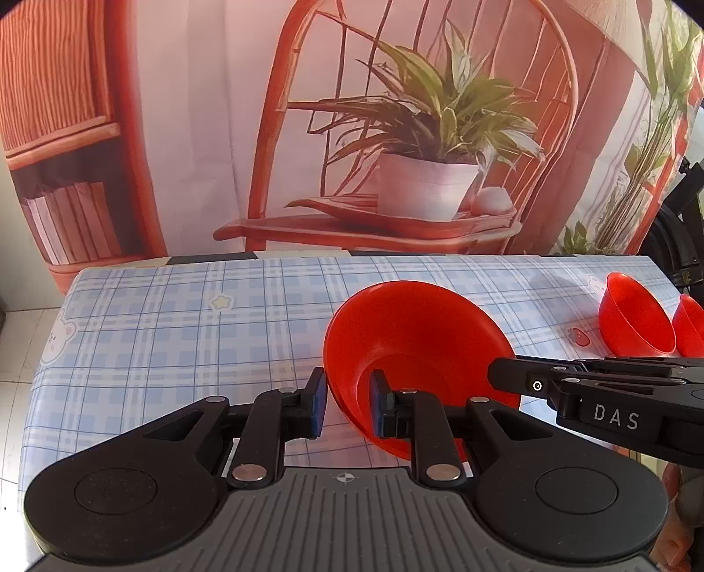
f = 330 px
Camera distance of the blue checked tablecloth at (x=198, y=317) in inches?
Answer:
8.6 inches.
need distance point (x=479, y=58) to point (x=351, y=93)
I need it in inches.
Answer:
5.5 inches.
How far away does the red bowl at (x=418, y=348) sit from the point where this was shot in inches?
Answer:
7.9 inches.
